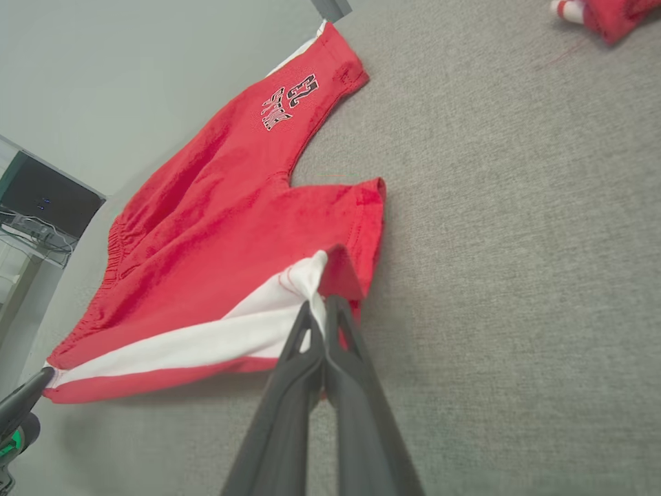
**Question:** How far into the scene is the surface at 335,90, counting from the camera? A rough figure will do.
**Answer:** Approximately 288 millimetres.

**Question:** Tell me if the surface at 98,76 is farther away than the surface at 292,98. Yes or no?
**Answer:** Yes.

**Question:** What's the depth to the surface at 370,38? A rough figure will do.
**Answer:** Approximately 324 millimetres.

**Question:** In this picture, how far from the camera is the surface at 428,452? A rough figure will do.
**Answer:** Approximately 138 millimetres.

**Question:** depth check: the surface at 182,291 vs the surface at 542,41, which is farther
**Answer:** The surface at 182,291.

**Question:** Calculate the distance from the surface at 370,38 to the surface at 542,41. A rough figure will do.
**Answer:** Approximately 165 millimetres.

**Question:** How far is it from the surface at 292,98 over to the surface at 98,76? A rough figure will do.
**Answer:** Approximately 745 millimetres.

